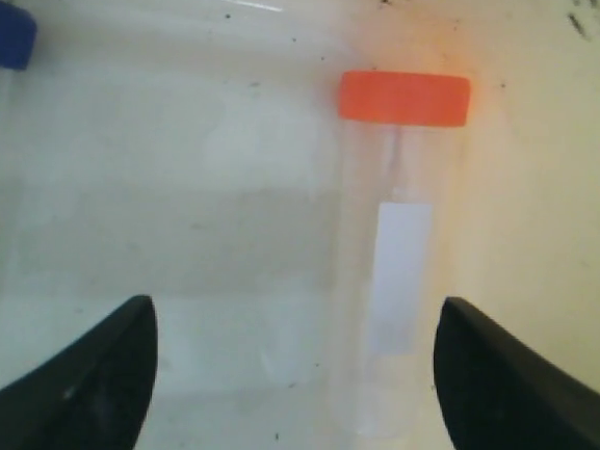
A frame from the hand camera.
Question: Guess how far the orange-red cap @ column 405, row 98 is from the lens. Use millimetres.
Answer: ~128 millimeters

Question: Checking: how far is the point at column 539, row 447 from my camera right now? Use millimetres.
Answer: ~77 millimeters

Question: Which is nearest the camera out of the point at column 480, row 323 and the point at column 440, row 160?
Answer: the point at column 480, row 323

